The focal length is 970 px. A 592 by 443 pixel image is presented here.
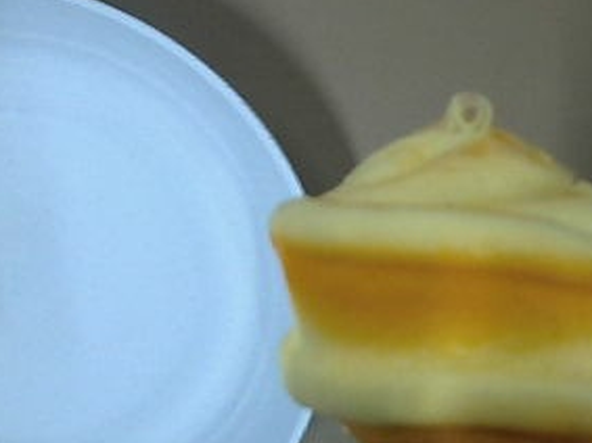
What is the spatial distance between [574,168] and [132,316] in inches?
6.00

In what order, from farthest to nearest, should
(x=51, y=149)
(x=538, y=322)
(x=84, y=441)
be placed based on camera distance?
1. (x=84, y=441)
2. (x=51, y=149)
3. (x=538, y=322)

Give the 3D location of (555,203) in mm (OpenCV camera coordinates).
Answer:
(36, -2, 132)

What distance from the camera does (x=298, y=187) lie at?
291 millimetres

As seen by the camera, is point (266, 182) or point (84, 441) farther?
point (84, 441)

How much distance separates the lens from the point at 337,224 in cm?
12.5

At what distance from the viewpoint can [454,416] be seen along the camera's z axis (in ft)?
0.400

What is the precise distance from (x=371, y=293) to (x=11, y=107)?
0.717ft

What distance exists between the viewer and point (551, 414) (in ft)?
0.403

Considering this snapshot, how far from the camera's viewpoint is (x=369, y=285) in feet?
0.406

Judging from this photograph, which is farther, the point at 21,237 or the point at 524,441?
the point at 21,237

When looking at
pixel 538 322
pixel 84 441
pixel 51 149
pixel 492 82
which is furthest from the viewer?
pixel 84 441

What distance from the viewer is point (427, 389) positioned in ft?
0.401

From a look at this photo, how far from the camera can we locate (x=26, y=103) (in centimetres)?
31.3

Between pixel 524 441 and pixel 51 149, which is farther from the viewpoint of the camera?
pixel 51 149

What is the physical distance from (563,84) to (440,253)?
7.54 inches

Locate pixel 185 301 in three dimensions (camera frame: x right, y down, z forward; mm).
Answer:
(-36, 26, 328)

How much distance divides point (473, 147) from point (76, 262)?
0.216m

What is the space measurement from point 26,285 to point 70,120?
0.059 meters

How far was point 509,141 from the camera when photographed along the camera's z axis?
0.457 feet

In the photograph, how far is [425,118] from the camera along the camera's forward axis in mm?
303

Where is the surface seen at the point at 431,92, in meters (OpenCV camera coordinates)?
(0.042, -0.040, 0.300)
